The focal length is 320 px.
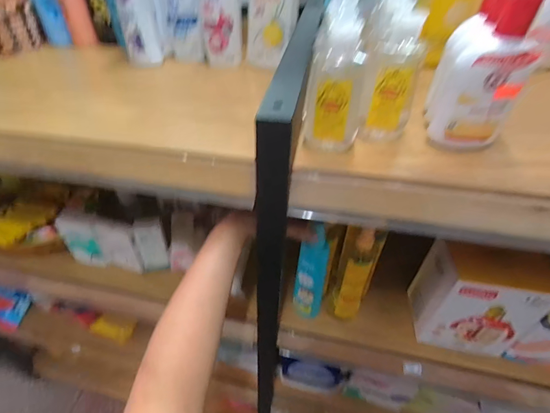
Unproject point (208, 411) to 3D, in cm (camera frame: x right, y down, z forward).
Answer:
(-22.8, 69.4, 106.5)

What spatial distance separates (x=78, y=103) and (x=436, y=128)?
43.5 cm

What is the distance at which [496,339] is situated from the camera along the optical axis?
492 mm

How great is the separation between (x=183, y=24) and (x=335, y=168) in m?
0.351

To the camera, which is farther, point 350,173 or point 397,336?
point 397,336

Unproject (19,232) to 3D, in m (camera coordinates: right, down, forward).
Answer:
(-0.509, 0.052, 0.587)

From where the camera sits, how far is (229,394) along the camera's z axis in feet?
3.601

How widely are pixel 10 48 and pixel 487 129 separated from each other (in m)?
0.730

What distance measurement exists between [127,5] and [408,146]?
0.430 meters

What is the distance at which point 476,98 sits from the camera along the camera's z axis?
0.982 ft

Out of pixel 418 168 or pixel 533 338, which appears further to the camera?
pixel 533 338

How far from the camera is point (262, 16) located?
0.444m

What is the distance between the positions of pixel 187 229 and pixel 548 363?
612mm

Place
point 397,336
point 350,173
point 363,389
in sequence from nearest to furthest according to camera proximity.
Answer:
point 350,173, point 397,336, point 363,389

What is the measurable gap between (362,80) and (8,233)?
0.692 metres

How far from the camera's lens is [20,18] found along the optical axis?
1.707 feet

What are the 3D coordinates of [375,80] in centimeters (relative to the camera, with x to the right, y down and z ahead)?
(9.2, -11.7, 30.9)

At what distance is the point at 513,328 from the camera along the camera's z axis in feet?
1.552

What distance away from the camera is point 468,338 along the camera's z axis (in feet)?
1.646

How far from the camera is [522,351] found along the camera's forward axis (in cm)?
51.5

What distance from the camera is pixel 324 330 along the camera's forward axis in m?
0.545

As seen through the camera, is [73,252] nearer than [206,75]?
No

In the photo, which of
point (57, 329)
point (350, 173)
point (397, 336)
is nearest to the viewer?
point (350, 173)
